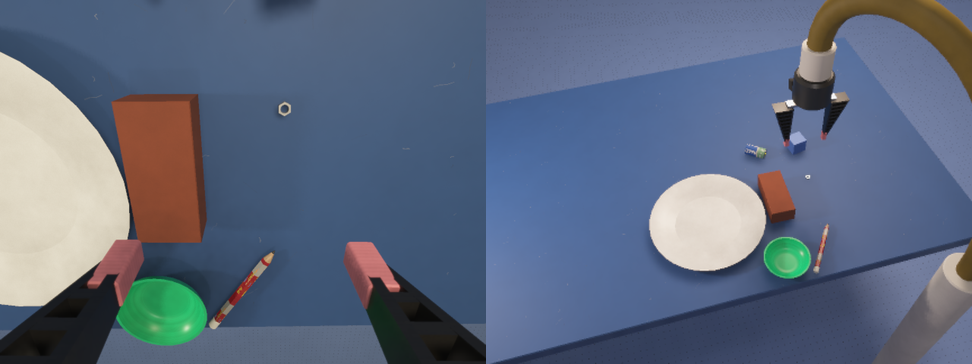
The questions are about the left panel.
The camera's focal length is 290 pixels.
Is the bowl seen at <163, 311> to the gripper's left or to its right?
left
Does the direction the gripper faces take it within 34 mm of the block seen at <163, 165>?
No
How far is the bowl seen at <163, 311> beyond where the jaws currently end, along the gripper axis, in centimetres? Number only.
15.0
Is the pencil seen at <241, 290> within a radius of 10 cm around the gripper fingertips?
No
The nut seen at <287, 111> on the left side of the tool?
No
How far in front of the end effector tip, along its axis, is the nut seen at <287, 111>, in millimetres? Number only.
151
